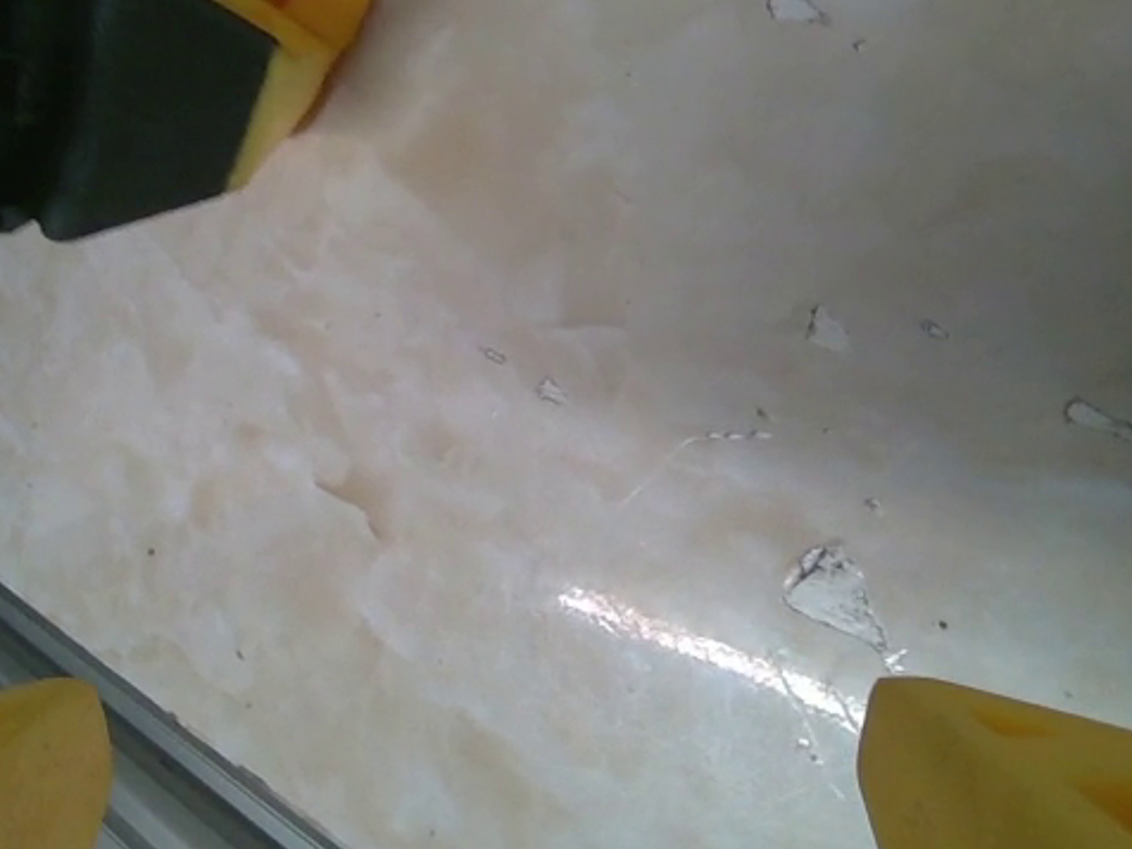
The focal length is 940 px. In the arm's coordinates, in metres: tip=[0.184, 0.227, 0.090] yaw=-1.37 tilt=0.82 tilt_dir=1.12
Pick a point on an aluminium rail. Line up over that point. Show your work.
Aluminium rail: at (170, 819)
Going straight down, the gripper lands at: (796, 588)
Offset right in the image ≈ -0.185 m
Offset up in the image ≈ -0.093 m
Image right, in the arm's axes = (cos(yaw), sin(yaw)) = (cos(-1.37), sin(-1.37)) = (0.199, -0.980)
Image up, in the arm's axes = (-sin(yaw), cos(yaw)) = (0.980, 0.199)
Move = offset right × image right + offset up × image up = -0.185 × (0.199, -0.980) + (-0.093) × (0.980, 0.199) = (-0.128, 0.163) m
Goal = tip + move = (0.184, 0.227) + (-0.128, 0.163) = (0.056, 0.390) m
Distance to move = √((-0.128)² + 0.163²) = 0.207 m
Lined up already (within 0.02 m)? 0.207 ≥ 0.02, so no
